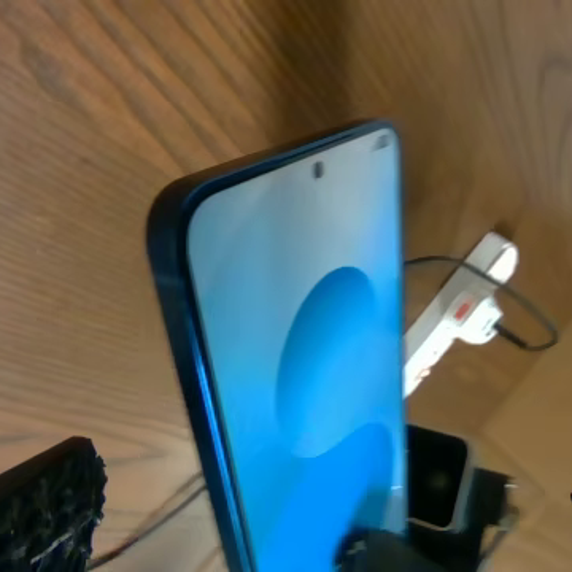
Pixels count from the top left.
Which side would I find the power strip at column 459, row 316 on relative to my fingers, left or right?
A. right B. left
Answer:
A
What is the remaining forward travel for the fingers to reach the power strip at column 459, row 316?
A. 831 millimetres B. 1249 millimetres C. 553 millimetres D. 368 millimetres
Answer:
D
Starting from the current fingertip position, how should the arm move in the gripper frame to reach the phone at column 275, row 228?
A. left: 11 millimetres, up: 42 millimetres, forward: 15 millimetres B. left: 11 millimetres, down: 42 millimetres, forward: 15 millimetres
Answer:
A
